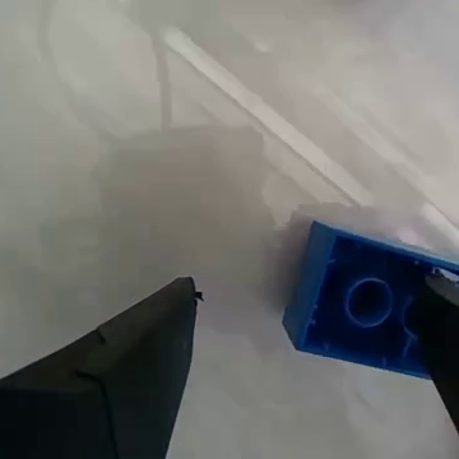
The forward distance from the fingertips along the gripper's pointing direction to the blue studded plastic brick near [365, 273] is 1.1 centimetres.
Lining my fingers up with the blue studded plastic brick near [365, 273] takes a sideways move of 2.0 centimetres right.
